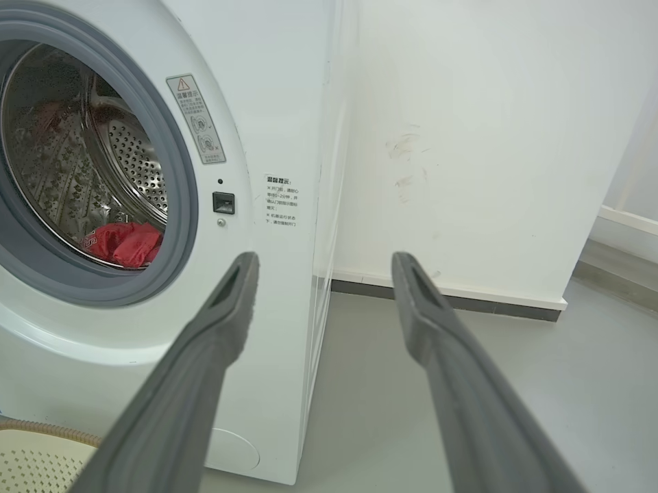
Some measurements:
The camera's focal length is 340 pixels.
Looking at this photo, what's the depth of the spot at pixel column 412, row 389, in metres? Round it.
0.76 m or so.
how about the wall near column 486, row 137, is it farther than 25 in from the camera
Yep.
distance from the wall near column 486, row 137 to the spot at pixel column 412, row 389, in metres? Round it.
Around 0.63 m, point to point.
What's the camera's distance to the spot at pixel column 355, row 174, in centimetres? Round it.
Maybe 91 cm.
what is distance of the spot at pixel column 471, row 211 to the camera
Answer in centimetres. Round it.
The depth is 91 cm.
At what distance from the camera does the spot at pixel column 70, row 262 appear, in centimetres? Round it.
Maybe 50 cm.
